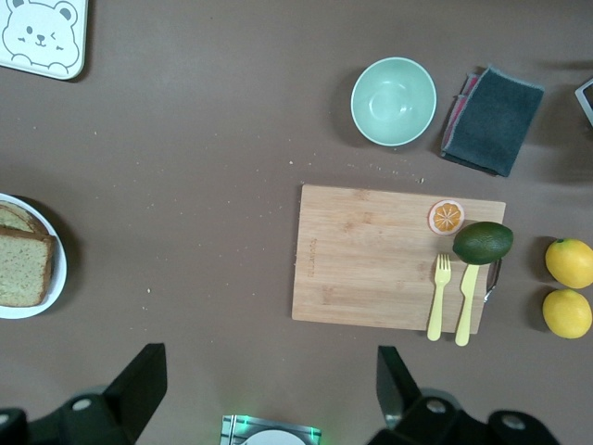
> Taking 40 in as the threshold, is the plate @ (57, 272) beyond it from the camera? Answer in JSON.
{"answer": false}
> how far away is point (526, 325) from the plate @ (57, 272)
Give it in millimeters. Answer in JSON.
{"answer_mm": 823}
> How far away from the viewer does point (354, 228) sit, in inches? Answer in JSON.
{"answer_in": 23.1}
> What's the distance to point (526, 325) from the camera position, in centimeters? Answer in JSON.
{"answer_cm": 63.3}
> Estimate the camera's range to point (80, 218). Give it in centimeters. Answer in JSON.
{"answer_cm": 61.3}
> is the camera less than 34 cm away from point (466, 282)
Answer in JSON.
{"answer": false}
